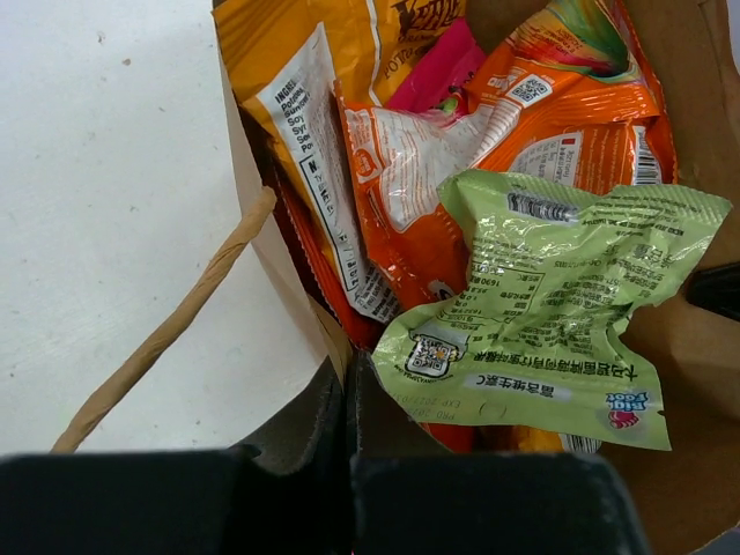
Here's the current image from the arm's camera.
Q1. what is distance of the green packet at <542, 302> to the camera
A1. Around 144 millimeters.

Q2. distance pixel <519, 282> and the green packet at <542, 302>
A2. Around 12 millimeters.

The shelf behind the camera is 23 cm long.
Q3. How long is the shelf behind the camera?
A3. 23 cm

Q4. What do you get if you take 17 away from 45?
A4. 28

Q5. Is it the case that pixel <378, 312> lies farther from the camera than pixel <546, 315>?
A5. Yes.

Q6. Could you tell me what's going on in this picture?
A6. A dark gripper is reaching toward a brown paper bag filled with colourful snack packets, next to a pale surface.

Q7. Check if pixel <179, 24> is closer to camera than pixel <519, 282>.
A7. No.

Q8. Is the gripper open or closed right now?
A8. The gripper looks closed.

